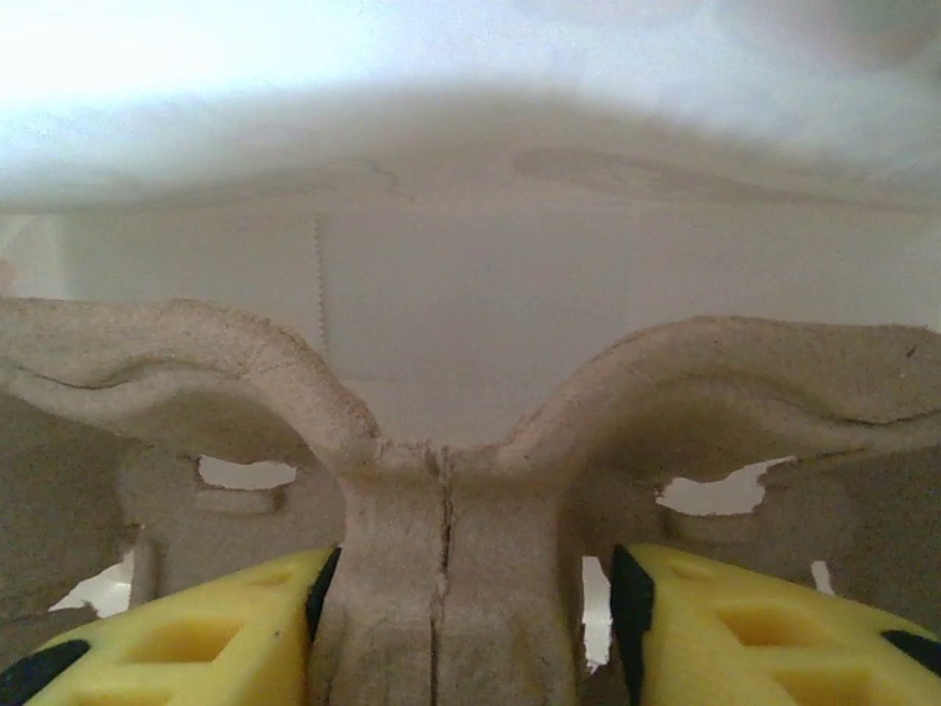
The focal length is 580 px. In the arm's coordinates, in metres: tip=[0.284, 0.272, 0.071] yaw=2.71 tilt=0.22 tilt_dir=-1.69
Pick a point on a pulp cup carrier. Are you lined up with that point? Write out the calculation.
Pulp cup carrier: at (443, 487)
Where the gripper would land: (482, 571)
Offset right in the picture ≈ -0.004 m
Offset up in the picture ≈ 0.021 m
Picture right, in the arm's axes = (cos(yaw), sin(yaw)) = (cos(2.71), sin(2.71)) = (-0.908, 0.418)
Picture up, in the arm's axes = (-sin(yaw), cos(yaw)) = (-0.418, -0.908)
Move = offset right · picture right + offset up · picture up = -0.004 · (-0.908, 0.418) + 0.021 · (-0.418, -0.908) = (-0.005, -0.021) m
Goal = tip + move = (0.284, 0.272) + (-0.005, -0.021) = (0.279, 0.251) m
Distance to move = √((-0.005)² + (-0.021)²) = 0.022 m
Lined up (within 0.02 m)? 0.022 ≥ 0.02, so no
